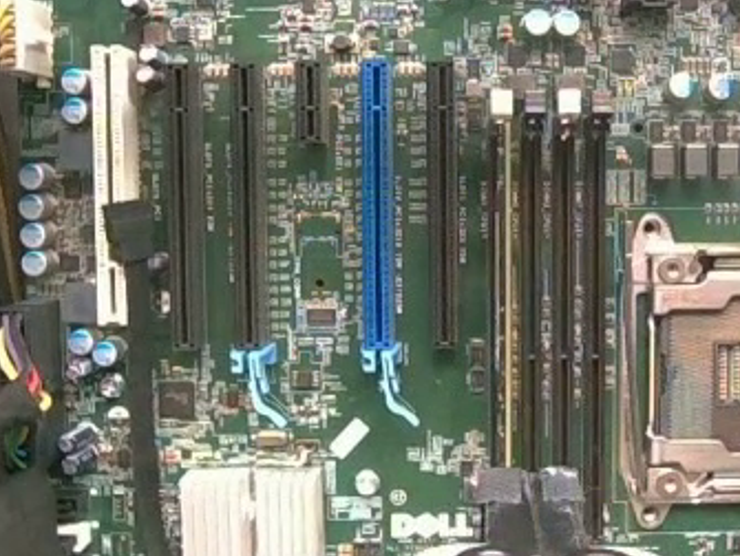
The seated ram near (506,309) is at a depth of 278 millimetres.
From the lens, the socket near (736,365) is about 275 millimetres away.
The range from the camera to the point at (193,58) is 284 millimetres.
